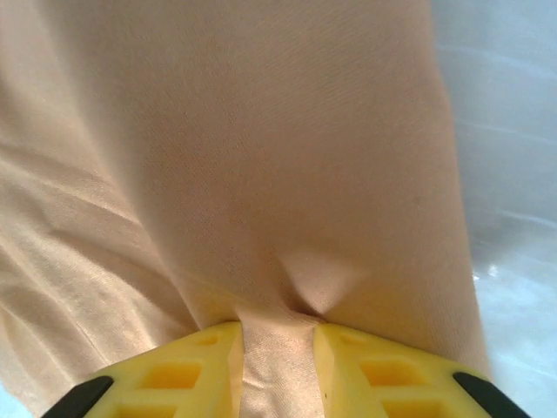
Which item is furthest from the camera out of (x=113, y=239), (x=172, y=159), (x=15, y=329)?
(x=15, y=329)

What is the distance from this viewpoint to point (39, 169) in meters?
0.094

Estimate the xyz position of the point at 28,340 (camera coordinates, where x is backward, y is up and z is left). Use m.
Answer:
(-0.137, -0.052, 0.099)

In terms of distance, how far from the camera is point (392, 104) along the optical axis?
0.061 m

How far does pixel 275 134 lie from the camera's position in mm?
69

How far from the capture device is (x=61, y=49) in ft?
0.237

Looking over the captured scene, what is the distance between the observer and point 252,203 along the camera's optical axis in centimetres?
7.7

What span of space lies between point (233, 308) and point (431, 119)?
0.205ft

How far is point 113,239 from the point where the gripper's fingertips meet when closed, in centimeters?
5.5

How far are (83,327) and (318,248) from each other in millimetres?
92

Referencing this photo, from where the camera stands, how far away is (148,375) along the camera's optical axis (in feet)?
0.219

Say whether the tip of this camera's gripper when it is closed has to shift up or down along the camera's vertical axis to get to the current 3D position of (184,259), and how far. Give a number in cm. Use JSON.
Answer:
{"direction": "up", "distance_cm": 2.3}

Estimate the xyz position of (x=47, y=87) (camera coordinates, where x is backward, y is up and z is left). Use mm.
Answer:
(-81, 29, 54)

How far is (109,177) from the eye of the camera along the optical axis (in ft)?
0.292

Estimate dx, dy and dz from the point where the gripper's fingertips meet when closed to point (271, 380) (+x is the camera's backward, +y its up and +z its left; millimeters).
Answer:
(-5, -14, 2)

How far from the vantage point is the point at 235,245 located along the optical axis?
0.081 m

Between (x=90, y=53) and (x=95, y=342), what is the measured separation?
0.095 metres

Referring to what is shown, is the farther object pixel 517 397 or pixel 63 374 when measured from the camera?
pixel 63 374

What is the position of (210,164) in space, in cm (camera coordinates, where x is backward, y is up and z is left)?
(-7.5, 1.0, 1.4)

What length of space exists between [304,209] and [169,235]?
3.5 cm

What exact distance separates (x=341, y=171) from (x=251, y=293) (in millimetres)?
37

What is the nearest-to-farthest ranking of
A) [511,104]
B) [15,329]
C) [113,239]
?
1. [511,104]
2. [113,239]
3. [15,329]

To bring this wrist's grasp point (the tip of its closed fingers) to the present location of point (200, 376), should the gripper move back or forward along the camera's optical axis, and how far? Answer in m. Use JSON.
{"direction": "back", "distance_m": 0.029}

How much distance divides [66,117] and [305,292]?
73mm

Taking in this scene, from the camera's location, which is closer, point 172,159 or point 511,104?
point 511,104

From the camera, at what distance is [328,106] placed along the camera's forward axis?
6.4cm

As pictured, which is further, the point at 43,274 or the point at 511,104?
the point at 43,274
